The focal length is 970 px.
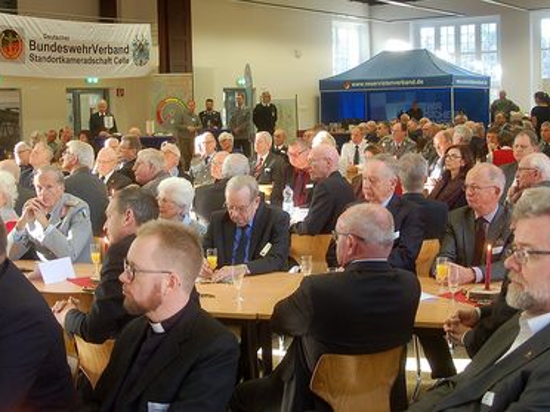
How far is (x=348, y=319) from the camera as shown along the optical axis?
12.4 ft

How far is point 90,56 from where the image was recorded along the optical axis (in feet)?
60.7

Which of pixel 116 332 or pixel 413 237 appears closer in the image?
pixel 116 332

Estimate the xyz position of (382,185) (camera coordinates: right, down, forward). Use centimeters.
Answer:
(67, -13, 617)

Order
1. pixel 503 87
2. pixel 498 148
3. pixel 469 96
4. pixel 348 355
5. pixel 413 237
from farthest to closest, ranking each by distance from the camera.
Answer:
pixel 503 87 > pixel 469 96 > pixel 498 148 > pixel 413 237 > pixel 348 355

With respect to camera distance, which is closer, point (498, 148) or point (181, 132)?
point (498, 148)

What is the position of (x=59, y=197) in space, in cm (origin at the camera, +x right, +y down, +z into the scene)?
(-140, -6, 625)

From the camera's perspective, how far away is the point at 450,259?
5.65 meters

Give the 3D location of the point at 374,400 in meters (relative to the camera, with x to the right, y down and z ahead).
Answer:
(0.39, 0.77, 3.84)

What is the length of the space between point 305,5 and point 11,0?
10.3m

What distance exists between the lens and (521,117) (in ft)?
55.8

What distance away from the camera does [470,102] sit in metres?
23.6

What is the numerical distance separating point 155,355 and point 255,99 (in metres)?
21.6

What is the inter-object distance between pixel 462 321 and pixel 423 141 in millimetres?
11342

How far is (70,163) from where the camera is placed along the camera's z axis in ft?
29.3

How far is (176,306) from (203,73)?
20466 millimetres

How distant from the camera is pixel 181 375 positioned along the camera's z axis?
290 cm

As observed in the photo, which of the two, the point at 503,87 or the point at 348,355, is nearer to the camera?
the point at 348,355

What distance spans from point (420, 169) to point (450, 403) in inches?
152

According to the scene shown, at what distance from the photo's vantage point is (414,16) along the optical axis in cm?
3024

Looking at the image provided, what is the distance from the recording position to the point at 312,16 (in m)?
27.6

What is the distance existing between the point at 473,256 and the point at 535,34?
2446 centimetres

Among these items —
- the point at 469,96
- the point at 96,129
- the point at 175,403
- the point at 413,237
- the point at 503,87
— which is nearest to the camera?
the point at 175,403
